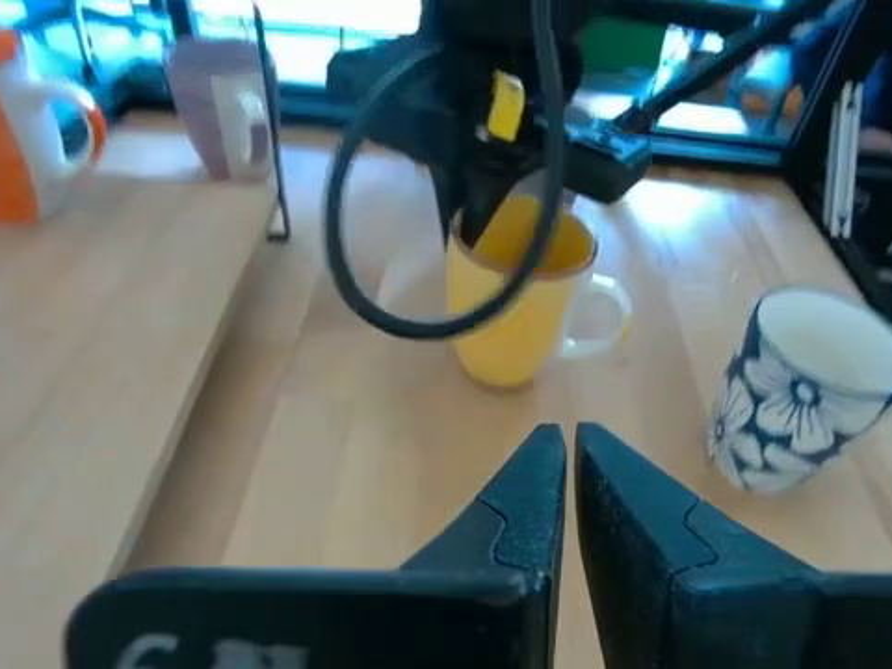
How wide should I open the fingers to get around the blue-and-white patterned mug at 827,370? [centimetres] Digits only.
12

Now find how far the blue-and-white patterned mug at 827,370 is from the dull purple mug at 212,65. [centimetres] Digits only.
51

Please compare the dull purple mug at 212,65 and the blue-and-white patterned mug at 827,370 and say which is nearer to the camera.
blue-and-white patterned mug

